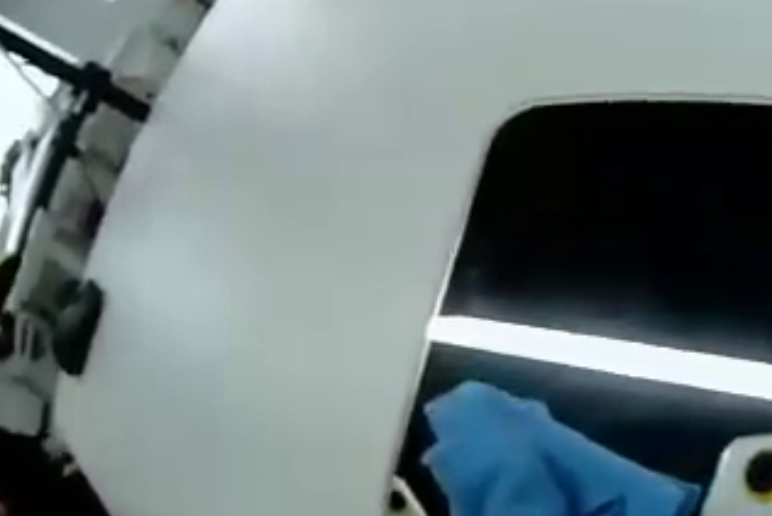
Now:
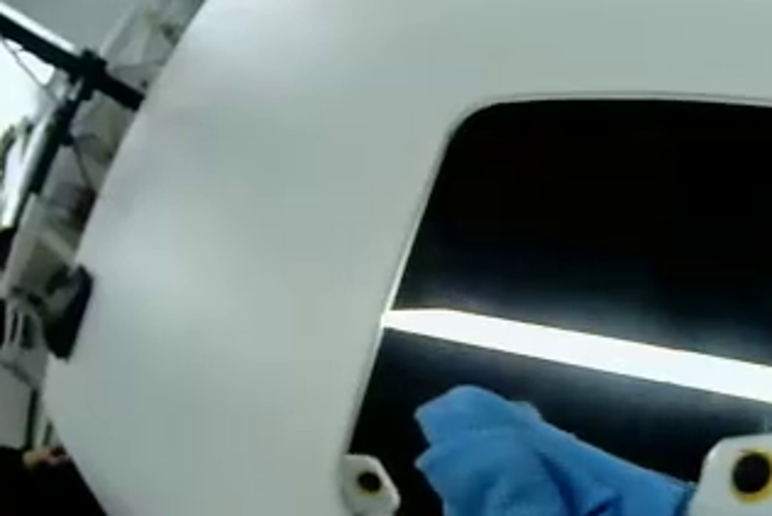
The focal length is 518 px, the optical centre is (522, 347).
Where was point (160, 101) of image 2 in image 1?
[167, 113]
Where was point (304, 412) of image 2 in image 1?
[334, 426]
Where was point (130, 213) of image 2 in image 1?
[141, 228]
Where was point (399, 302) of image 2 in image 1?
[443, 314]
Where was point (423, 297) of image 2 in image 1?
[467, 308]
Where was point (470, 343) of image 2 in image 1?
[509, 354]
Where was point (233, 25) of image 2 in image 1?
[241, 35]
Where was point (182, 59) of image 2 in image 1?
[188, 71]
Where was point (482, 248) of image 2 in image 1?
[518, 256]
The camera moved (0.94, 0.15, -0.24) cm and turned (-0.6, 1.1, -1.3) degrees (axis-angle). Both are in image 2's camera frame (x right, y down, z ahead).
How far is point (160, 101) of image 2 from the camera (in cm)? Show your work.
In image 1: (167, 113)
Lens distortion: too large to triangulate
Estimated depth ≈ 42.9 cm
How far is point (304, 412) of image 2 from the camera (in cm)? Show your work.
In image 1: (334, 426)
Lens distortion: too large to triangulate
Estimated depth ≈ 19.0 cm
